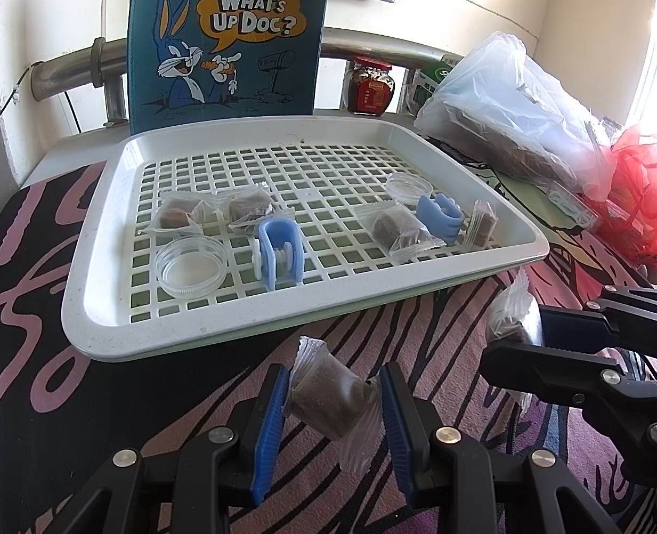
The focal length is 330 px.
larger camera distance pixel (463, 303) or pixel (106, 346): Pixel (463, 303).
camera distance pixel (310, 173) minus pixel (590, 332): 179 millimetres.
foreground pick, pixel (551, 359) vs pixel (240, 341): Pixel (551, 359).
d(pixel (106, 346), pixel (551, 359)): 161 millimetres.
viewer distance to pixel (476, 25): 1493 millimetres.
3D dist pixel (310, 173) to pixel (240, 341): 175 millimetres.
